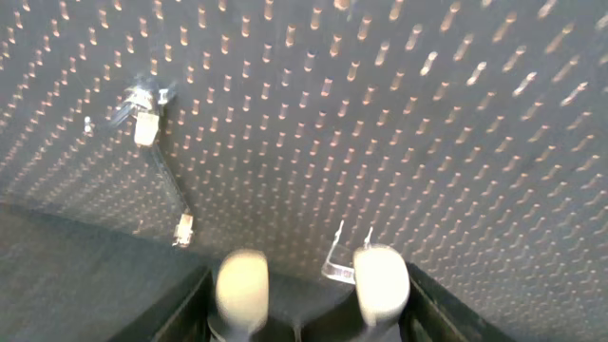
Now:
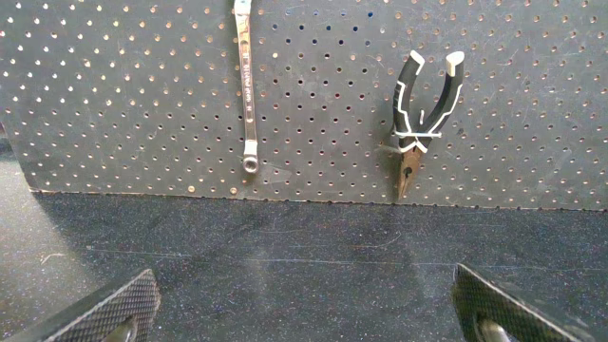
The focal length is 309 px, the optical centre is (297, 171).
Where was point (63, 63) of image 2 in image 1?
out of view
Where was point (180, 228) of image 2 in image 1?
[115, 275]
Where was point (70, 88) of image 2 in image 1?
out of view
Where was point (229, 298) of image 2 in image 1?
out of view
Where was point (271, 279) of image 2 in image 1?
out of view
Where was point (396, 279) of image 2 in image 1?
out of view
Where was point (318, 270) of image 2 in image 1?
out of view
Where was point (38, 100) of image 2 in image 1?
out of view
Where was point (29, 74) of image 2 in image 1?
out of view
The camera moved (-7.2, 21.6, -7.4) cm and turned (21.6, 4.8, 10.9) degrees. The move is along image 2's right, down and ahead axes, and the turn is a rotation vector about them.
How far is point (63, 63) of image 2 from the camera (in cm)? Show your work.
In image 1: out of view, so can't triangulate
Depth ~ 31.8 cm
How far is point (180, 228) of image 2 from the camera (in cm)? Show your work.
In image 1: (115, 275)
Lens distortion: small
With the camera's turn undone = (115, 275) rotated by (-21.6, -4.8, -10.9) degrees = (64, 498)
Parallax in y = 498 - 228 = 270 px
Pixels from centre = 498 - 171 = 327 px
Depth = (focal length * move down - pixels from centre * move ahead) / parallax = (309 * 21.6 - 327 * (-7.4)) / 270 = (6674.4 - (-2419.8)) / 270 = 9094.2 / 270 = 33.7 cm
